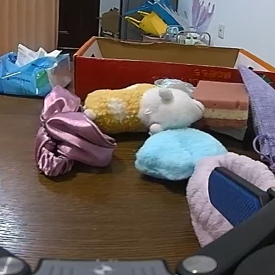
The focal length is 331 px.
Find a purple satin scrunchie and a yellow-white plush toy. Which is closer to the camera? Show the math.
Purple satin scrunchie: pixel (69, 139), depth ≈ 30.7 cm
Yellow-white plush toy: pixel (142, 107), depth ≈ 36.3 cm
Comparison: 30.7 < 36.3
Answer: purple satin scrunchie
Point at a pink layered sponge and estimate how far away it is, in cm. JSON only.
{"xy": [223, 98], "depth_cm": 36.6}
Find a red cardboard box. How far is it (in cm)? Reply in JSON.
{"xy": [150, 68], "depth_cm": 48.3}
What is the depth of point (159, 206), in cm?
26.3
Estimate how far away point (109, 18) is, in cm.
409.2
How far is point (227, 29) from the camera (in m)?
1.922
